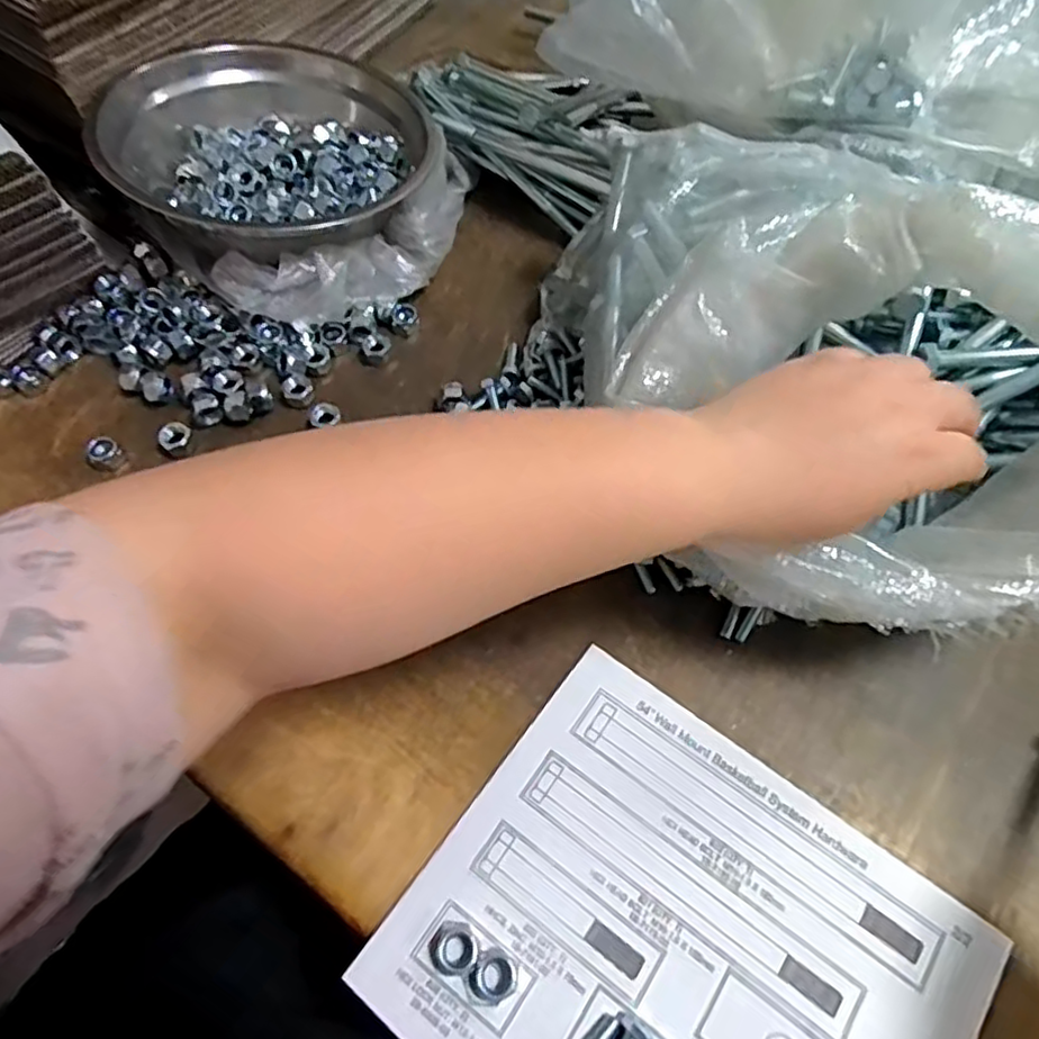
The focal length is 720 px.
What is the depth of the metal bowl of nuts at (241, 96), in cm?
47.5
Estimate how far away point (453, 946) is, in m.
0.301
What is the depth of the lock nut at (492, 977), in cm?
30.3
